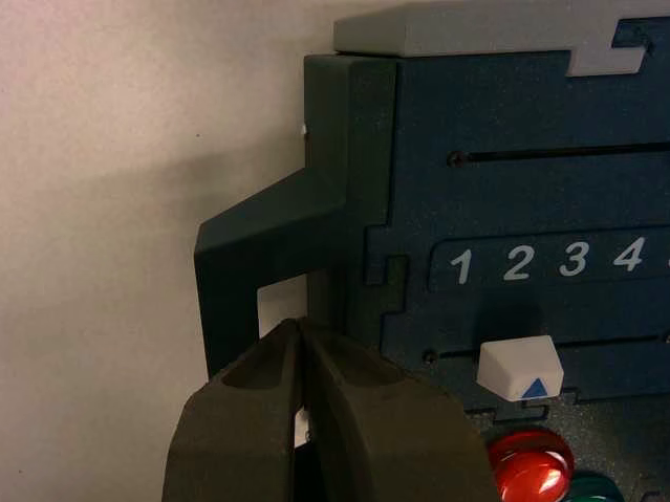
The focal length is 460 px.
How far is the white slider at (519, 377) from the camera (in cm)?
11.1
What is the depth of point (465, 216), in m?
0.107
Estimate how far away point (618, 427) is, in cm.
13.4
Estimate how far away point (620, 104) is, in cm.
9.8
